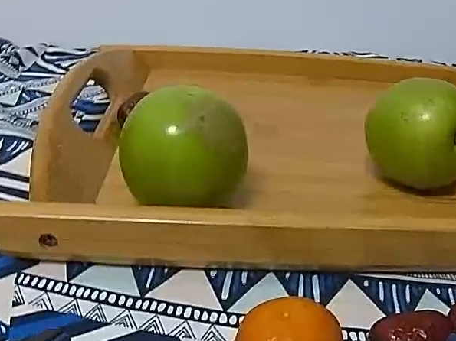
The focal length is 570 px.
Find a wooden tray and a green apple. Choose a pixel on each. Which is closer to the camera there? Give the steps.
Wooden tray: pixel (313, 169), depth: about 30.5 cm
Green apple: pixel (420, 131), depth: about 26.2 cm
Depths: 26.2 < 30.5
Closer to the camera: green apple
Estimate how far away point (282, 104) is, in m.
0.38
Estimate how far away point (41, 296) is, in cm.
21.6
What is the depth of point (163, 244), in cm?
22.6
